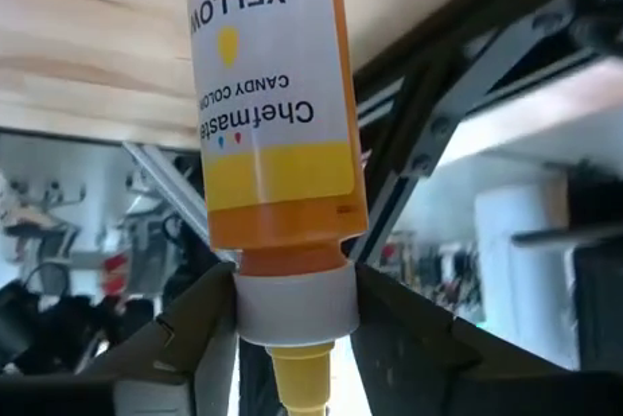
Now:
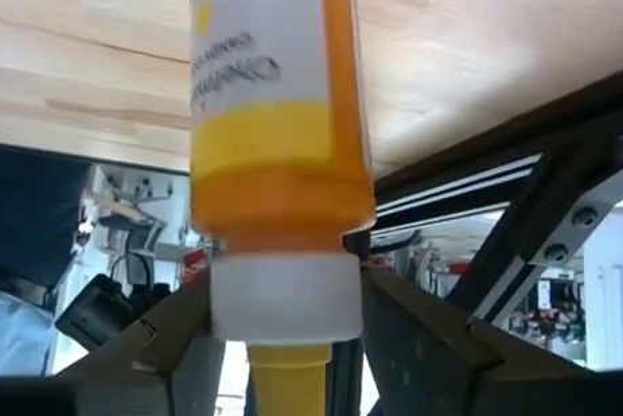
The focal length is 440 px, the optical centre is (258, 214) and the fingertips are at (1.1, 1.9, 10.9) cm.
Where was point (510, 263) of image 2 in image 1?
[387, 177]
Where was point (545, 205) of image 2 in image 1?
[408, 121]
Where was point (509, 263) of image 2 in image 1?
[386, 178]
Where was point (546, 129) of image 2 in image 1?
[406, 56]
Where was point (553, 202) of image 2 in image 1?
[414, 117]
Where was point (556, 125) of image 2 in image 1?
[412, 51]
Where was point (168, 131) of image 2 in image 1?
[68, 85]
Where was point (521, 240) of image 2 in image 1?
[393, 156]
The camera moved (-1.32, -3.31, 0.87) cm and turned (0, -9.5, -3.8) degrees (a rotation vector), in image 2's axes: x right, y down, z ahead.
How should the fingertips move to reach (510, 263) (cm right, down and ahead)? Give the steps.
In image 1: (387, 177)
Lens distortion: small
With the camera's turn undone = (387, 177) rotated by (0, 9.5, 3.8) degrees = (473, 186)
Parallax in y = 186 - 263 = -77 px
Pixels from centre = 186 - 214 = -28 px
Depth = (focal length · move down - pixels from centre · move ahead) / parallax = (440 · (-3.31) - (-28) · 0.87) / (-77) = (-1456.4 - (-24.36)) / (-77) = -1432.04 / (-77) = 18.6 cm
Right of the camera = (x - centre x) · depth / focal length = (510 - 258) · 18.6 / 440 = 10.7 cm
Down from the camera = (y - centre y) · depth / focal length = (263 - 214) · 18.6 / 440 = 2.1 cm
From the fingertips = (right, down, depth) - fingertips = (10.7, 2.1, 18.6) - (1.1, 1.9, 10.9) = (9.6, 0.2, 7.7) cm
Between the fingers? no
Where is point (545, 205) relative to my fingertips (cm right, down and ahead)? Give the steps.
In image 1: (408, 121)
Lens distortion: small
With the camera's turn undone = (408, 121) rotated by (0, 9.5, 3.8) degrees = (502, 127)
Parallax in y = 127 - 205 = -78 px
Pixels from centre = 127 - 214 = -87 px
Depth = (focal length · move down - pixels from centre · move ahead) / parallax = (440 · (-3.31) - (-87) · 0.87) / (-78) = (-1456.4 - (-75.69)) / (-78) = -1380.71 / (-78) = 17.7 cm
Right of the camera ≈ 11.7 cm
Down from the camera ≈ -0.4 cm
From the fingertips = (right, down, depth) - fingertips = (11.7, -0.4, 17.7) - (1.1, 1.9, 10.9) = (10.6, -2.3, 6.8) cm
Between the fingers? no
